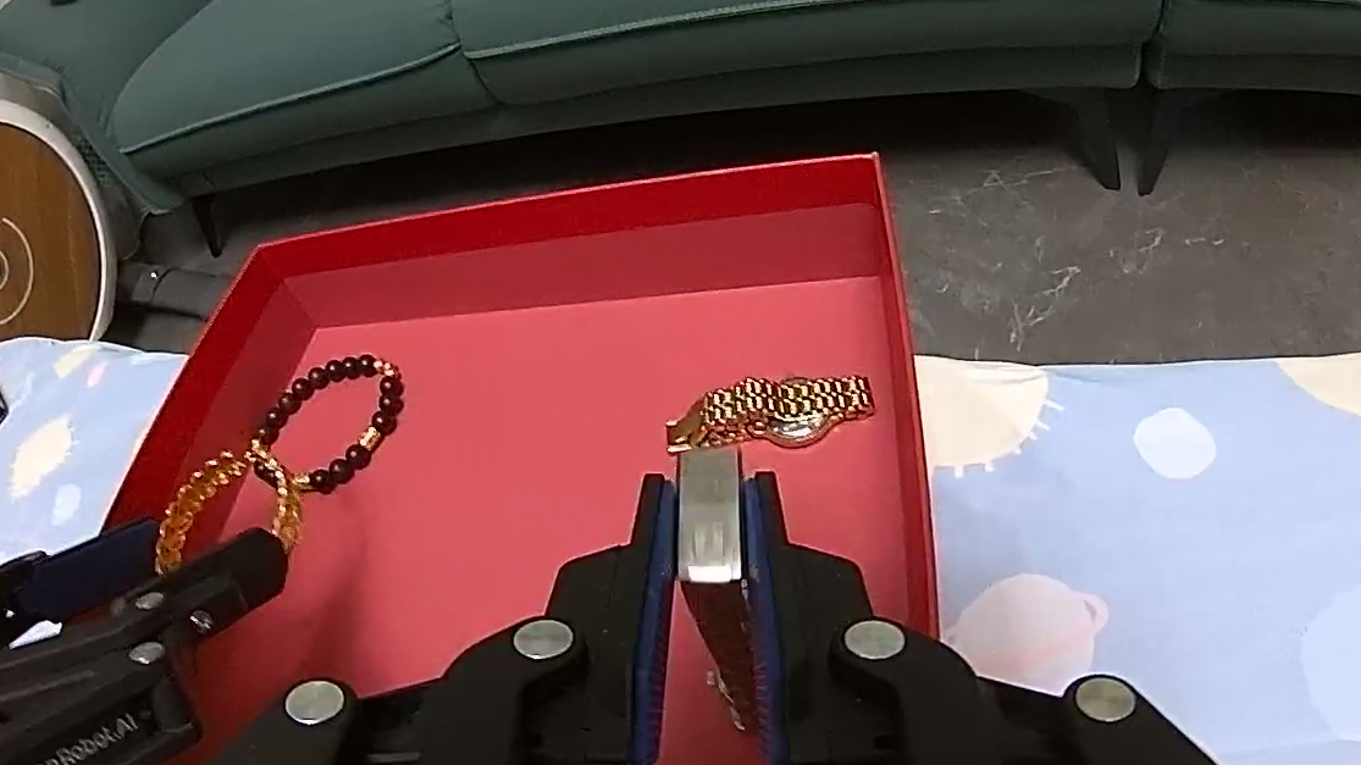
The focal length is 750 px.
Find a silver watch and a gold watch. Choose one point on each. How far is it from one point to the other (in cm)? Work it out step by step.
Silver watch: pixel (709, 533), depth ≈ 10.3 cm
Gold watch: pixel (780, 411), depth ≈ 20.8 cm
Difference in the image plane ≈ 2.0 cm
Depth difference = 20.8 - 10.3 = 10.5 cm
Distance = √(difference in the image plane² + depth difference²) = √(2.0² + 10.5²) = 10.7 cm
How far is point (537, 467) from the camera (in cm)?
22.1
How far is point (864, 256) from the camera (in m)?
0.238
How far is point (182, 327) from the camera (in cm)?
104.1
